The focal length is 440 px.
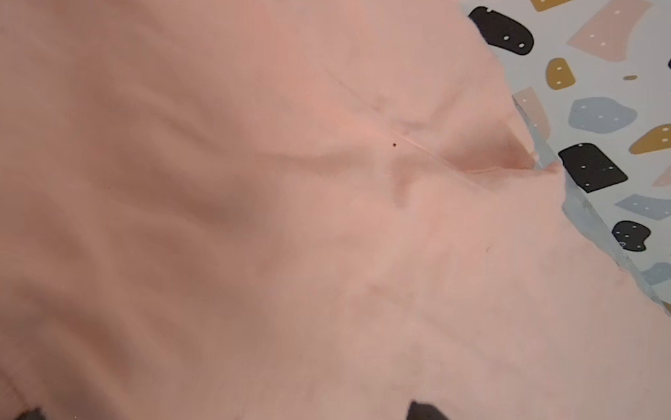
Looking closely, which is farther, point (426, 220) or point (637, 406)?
point (637, 406)

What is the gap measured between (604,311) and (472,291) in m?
0.183

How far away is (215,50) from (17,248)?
8.3 centimetres

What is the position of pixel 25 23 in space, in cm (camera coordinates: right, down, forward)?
(-7.7, -4.4, 9.3)

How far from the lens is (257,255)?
140 mm

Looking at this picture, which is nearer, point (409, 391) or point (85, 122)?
point (85, 122)

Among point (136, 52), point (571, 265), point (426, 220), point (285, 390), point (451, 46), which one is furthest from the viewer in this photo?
point (571, 265)

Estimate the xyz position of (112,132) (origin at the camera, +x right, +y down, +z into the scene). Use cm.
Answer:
(-6.0, -1.9, 10.7)

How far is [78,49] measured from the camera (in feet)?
0.337

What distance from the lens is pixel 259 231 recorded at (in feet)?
0.466

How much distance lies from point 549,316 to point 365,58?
18.9cm

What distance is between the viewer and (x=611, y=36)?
0.300m

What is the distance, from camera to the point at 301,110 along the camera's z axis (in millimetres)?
165

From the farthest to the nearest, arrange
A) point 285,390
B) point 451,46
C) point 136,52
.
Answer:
point 451,46, point 285,390, point 136,52

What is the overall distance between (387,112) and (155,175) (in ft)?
0.394

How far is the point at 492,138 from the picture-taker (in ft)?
0.922

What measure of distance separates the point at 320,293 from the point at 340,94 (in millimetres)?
75

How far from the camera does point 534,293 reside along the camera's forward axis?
0.951ft

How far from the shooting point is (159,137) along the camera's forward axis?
118 millimetres

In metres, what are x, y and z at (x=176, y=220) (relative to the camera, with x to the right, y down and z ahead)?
(-0.046, 0.003, 0.119)

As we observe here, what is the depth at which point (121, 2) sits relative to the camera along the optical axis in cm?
11.4

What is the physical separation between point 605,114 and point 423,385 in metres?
0.246
